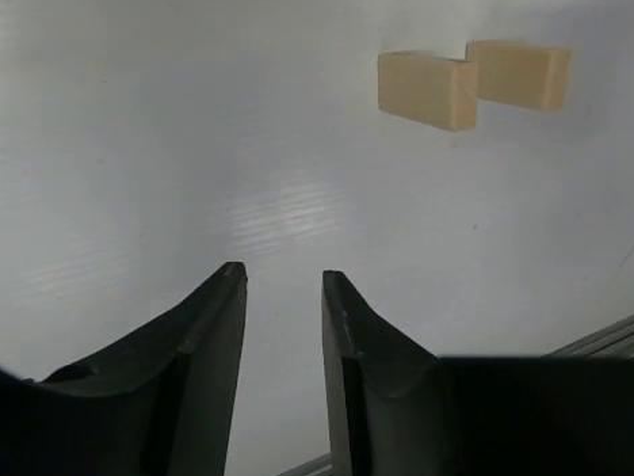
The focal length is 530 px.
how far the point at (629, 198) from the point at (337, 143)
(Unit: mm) Estimated: 272 mm.
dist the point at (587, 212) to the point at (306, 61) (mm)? Straight line: 260 mm.
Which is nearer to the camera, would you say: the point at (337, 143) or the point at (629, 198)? the point at (337, 143)
